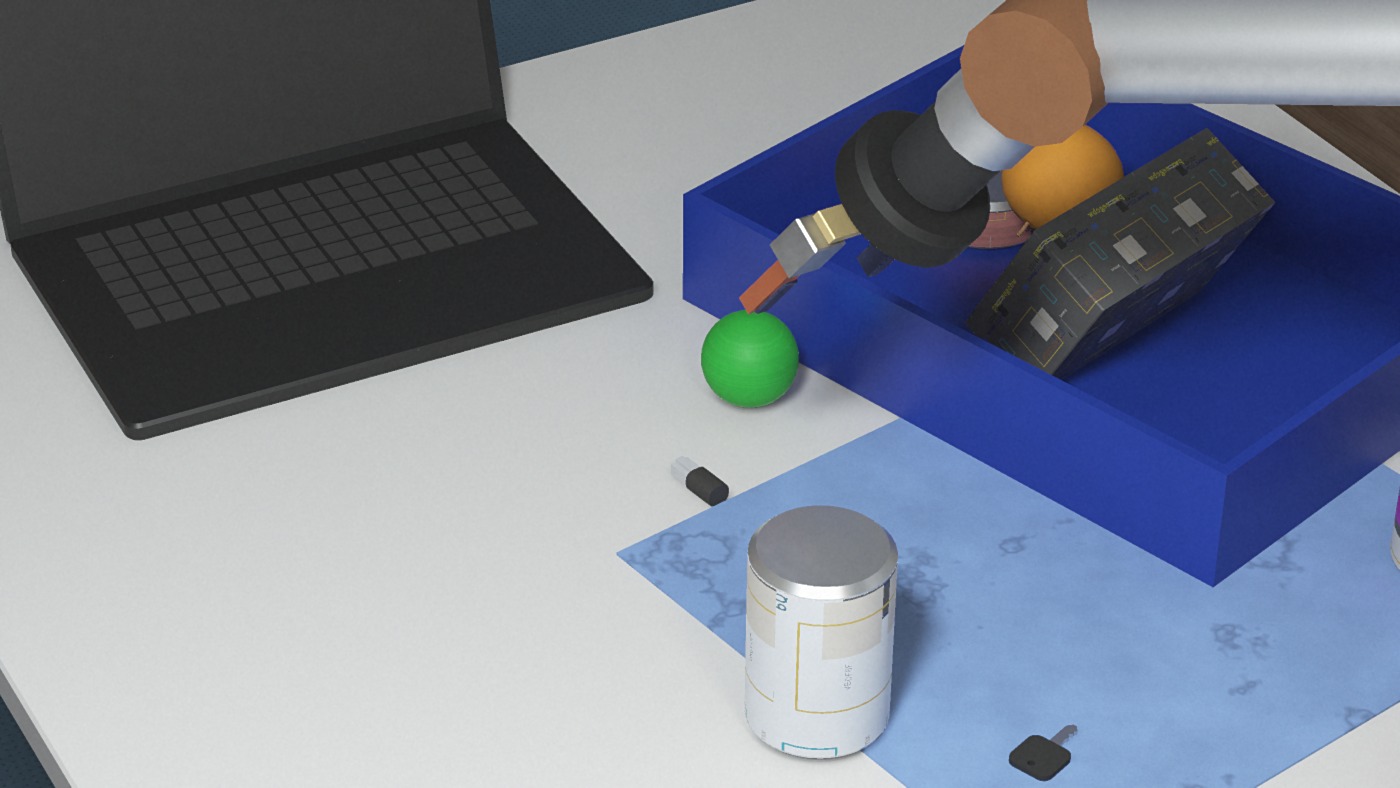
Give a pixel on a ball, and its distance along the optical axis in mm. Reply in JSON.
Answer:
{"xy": [749, 358], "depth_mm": 1852}

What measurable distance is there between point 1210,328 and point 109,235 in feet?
2.22

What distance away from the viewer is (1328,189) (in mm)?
1968

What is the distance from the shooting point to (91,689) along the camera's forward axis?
167.9 centimetres

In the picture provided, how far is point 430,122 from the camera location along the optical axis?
6.930ft

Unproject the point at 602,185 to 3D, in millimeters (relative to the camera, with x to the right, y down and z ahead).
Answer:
(-63, -134, 2090)

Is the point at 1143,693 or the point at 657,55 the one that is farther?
the point at 657,55

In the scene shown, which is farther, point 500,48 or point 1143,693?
point 500,48

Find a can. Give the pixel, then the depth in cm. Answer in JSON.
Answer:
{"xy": [819, 631], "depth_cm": 158.4}

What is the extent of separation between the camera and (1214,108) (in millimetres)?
2176

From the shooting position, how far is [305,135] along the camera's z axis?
81.74 inches

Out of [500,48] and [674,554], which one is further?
[500,48]

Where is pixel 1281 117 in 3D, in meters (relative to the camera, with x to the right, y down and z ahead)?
(0.387, -0.184, 2.167)

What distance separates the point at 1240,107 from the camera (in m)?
2.18

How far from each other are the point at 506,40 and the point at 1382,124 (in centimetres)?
181.2

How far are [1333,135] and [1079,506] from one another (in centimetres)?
65.2

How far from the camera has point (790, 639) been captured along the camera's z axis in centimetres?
159.1

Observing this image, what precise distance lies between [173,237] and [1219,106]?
2.296 feet

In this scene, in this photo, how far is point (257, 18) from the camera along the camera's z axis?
2.04 metres
